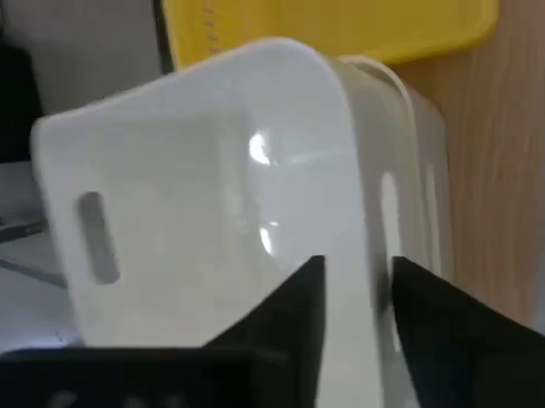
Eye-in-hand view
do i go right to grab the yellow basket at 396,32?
Yep
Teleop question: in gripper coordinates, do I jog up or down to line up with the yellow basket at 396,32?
Up
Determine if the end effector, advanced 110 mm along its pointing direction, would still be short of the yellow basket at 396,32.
Yep
